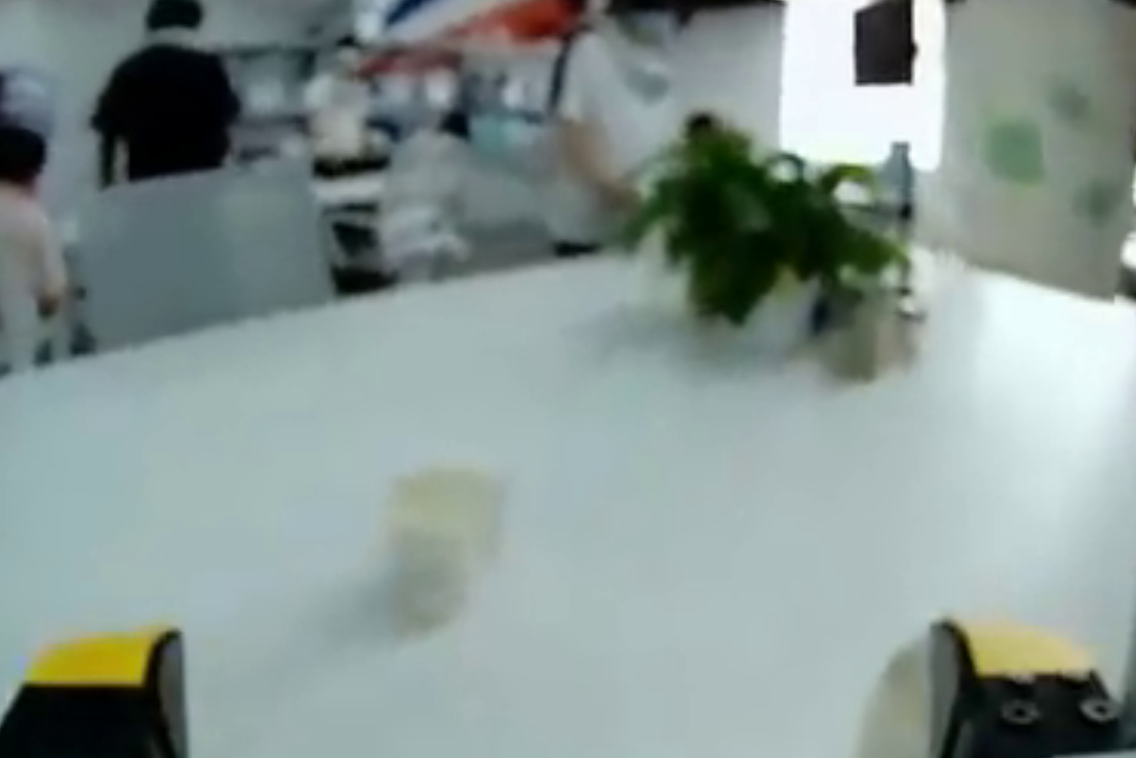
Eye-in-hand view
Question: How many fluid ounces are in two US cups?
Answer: 16 fluid ounces

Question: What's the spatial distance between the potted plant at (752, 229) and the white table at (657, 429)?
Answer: The distance is about 26.8 cm.

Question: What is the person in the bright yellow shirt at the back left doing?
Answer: Their shirt is black, and they're just standing there.

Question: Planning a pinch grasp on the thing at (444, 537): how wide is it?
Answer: About 6.9 cm across.

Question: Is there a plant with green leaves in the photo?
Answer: Yes, there is.

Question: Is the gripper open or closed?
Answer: The gripper is open, with its two jaws far apart.

